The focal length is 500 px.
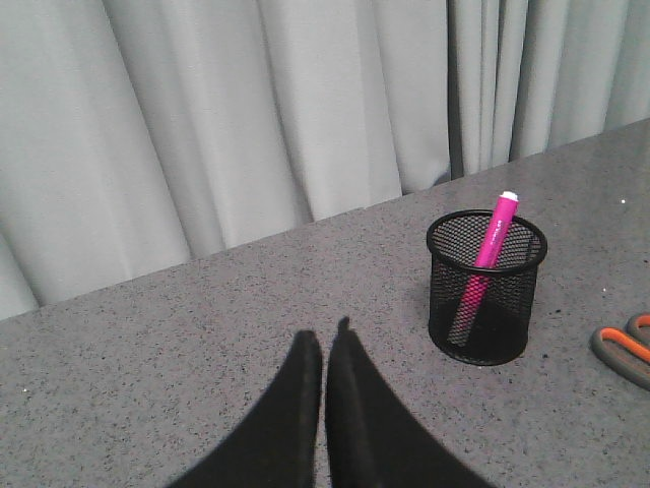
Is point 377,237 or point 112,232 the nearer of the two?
point 112,232

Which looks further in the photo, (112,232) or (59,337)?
(112,232)

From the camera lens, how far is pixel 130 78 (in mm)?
480

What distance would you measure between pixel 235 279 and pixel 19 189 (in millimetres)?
223

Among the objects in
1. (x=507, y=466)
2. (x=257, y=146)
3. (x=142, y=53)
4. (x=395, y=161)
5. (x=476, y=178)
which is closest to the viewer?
(x=507, y=466)

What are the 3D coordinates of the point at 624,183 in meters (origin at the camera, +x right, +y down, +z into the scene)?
(0.375, -0.051, 0.635)

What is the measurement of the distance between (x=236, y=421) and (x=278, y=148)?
30.5 cm

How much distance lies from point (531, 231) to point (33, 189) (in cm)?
45.6

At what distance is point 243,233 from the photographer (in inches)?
23.17

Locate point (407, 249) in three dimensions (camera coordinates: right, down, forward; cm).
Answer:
(9.1, 2.9, 55.6)

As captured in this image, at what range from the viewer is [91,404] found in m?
0.403

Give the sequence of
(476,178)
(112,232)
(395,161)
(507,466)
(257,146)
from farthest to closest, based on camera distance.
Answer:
(476,178)
(395,161)
(257,146)
(112,232)
(507,466)

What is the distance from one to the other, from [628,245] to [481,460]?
314 millimetres

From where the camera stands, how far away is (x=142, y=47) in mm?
474

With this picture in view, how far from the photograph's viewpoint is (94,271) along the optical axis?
0.543 meters

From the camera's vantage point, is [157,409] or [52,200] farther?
[52,200]

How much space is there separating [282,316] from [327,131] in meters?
0.222

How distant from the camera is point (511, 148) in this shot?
0.769 m

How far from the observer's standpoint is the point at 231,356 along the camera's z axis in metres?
0.437

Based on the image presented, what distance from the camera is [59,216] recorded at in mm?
507

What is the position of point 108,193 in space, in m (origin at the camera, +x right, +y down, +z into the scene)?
(-0.208, -0.029, 0.481)

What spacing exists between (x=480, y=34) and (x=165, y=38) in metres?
0.378

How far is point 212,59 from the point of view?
47.2cm
